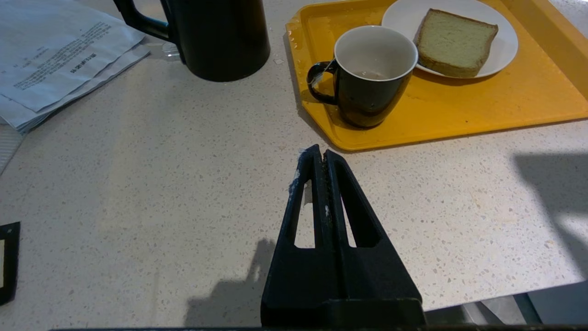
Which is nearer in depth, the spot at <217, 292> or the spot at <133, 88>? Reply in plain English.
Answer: The spot at <217, 292> is in front.
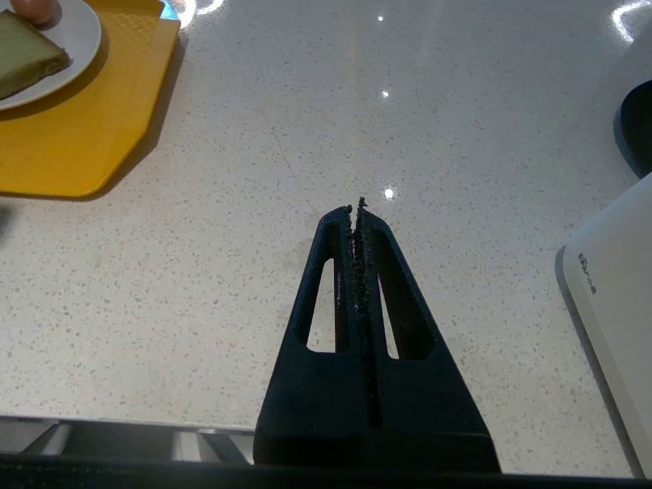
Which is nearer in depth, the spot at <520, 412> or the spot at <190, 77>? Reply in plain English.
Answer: The spot at <520, 412> is in front.
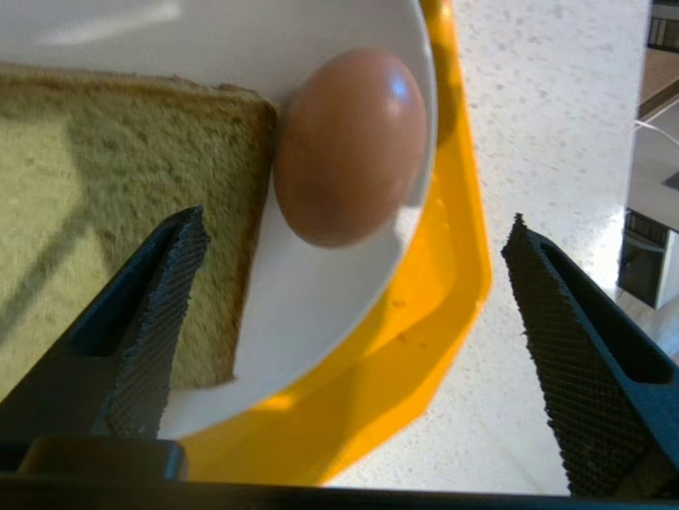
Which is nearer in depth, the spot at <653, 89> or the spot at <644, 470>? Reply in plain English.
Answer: The spot at <644, 470> is in front.
